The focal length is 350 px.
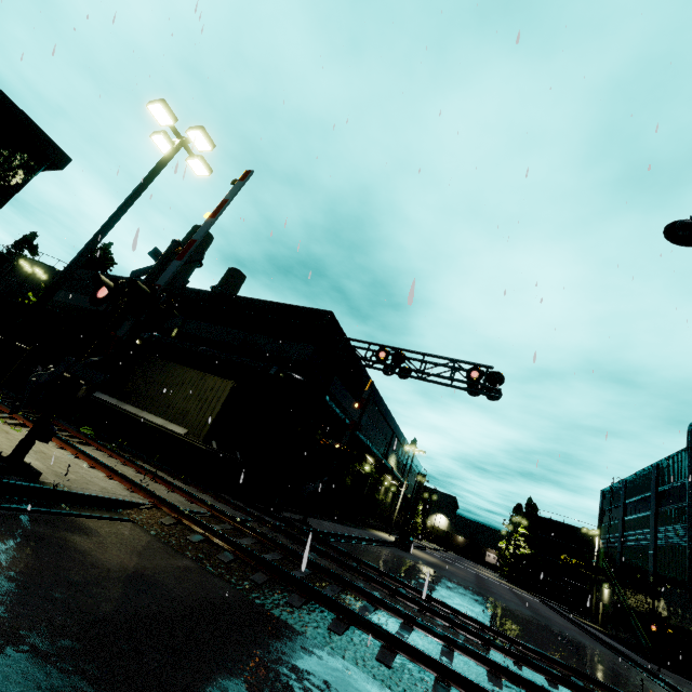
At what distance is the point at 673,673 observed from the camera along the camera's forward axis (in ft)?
69.5

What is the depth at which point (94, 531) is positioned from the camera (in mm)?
5613

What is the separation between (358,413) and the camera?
694 inches

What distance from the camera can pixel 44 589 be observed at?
3.58 m

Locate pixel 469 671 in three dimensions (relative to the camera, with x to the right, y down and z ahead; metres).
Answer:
(2.17, 5.71, 6.06)

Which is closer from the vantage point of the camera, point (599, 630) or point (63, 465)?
point (63, 465)

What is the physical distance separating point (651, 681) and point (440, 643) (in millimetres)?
17511

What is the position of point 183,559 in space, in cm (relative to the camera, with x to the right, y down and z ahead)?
(-285, 374, 605)

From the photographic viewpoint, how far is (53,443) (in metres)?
9.65

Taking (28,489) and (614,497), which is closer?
(28,489)

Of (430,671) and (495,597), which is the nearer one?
(430,671)

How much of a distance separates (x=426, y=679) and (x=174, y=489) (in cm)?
815

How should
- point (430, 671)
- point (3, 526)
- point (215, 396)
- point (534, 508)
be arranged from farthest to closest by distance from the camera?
point (534, 508), point (215, 396), point (430, 671), point (3, 526)

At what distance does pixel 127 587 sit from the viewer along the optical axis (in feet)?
14.2

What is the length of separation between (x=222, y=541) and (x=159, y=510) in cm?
180

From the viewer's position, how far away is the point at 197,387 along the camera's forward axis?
14.8 m

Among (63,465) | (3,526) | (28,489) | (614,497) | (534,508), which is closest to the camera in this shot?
(3,526)

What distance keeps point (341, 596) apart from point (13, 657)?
600 cm

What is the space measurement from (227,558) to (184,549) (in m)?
0.78

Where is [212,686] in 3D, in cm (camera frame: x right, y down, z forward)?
(-125, 317, 323)

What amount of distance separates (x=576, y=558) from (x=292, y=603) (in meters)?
70.5

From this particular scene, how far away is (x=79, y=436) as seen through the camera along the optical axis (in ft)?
40.9

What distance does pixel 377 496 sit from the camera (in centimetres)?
3800
